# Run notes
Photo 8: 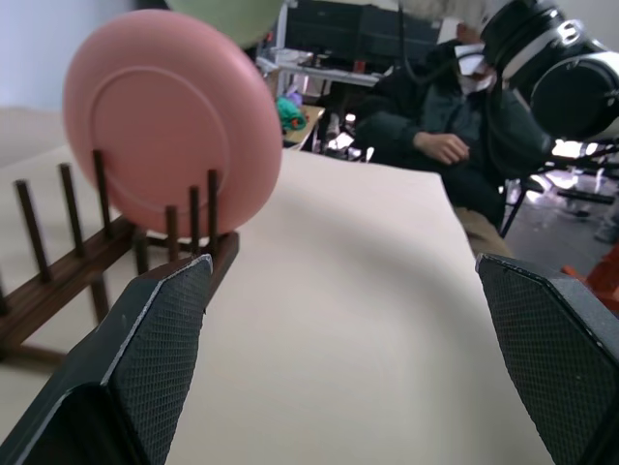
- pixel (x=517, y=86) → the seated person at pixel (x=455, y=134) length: 0.73 metres
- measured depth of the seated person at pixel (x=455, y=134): 1.01 metres
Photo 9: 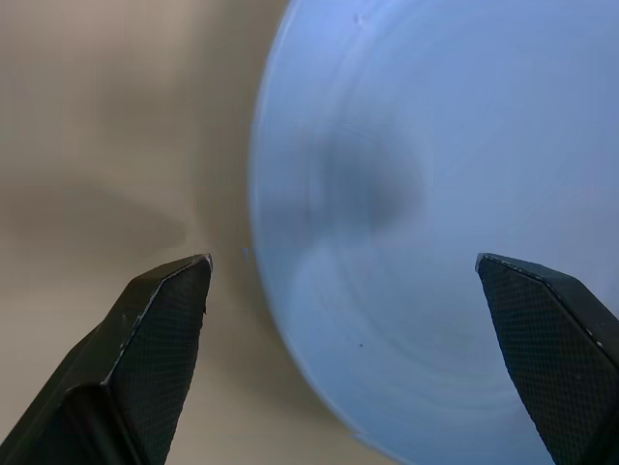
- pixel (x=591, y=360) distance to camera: 0.06 metres
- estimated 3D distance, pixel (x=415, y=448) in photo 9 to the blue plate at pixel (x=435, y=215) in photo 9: 0.08 metres
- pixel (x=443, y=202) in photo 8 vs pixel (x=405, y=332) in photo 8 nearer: pixel (x=405, y=332) in photo 8
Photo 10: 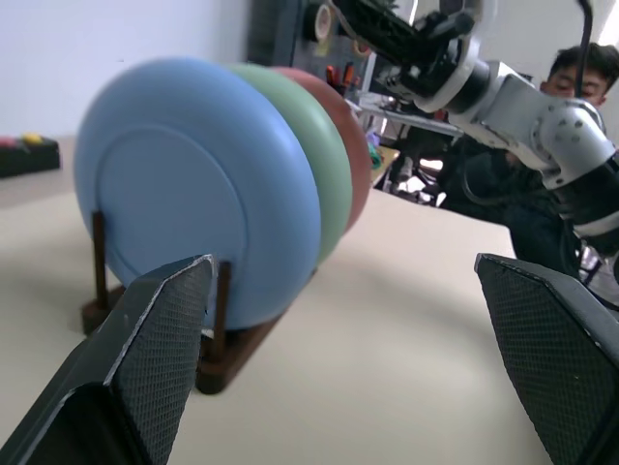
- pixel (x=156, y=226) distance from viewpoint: 0.23 metres
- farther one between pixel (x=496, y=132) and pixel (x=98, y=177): pixel (x=496, y=132)
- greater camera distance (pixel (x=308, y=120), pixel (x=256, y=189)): pixel (x=308, y=120)
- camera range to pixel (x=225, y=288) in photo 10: 0.23 metres
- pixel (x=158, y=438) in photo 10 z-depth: 0.07 metres
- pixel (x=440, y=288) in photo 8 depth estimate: 0.37 metres
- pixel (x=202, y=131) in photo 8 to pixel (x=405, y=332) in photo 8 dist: 0.23 metres
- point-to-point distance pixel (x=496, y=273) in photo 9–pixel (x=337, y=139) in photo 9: 0.06 metres
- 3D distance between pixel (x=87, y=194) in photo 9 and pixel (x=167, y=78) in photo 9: 0.04 metres
